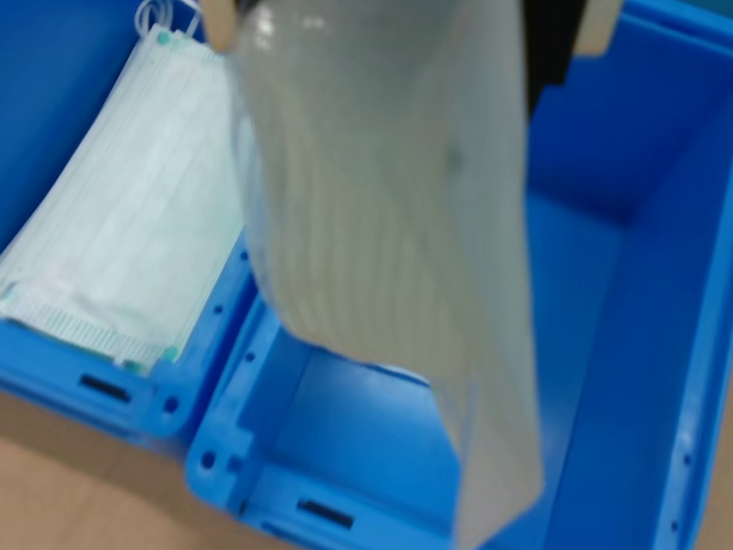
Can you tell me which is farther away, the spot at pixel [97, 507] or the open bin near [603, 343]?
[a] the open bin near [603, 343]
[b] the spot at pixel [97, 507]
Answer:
[a] the open bin near [603, 343]
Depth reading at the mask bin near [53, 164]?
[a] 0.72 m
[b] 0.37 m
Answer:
[b] 0.37 m
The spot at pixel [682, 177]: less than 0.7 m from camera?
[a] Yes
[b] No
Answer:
[a] Yes
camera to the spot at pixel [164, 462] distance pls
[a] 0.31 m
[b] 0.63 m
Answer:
[a] 0.31 m
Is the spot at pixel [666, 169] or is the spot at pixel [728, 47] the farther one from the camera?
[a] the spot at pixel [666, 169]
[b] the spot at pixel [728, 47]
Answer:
[a] the spot at pixel [666, 169]
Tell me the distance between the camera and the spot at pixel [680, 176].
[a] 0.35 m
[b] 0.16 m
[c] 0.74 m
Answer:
[a] 0.35 m
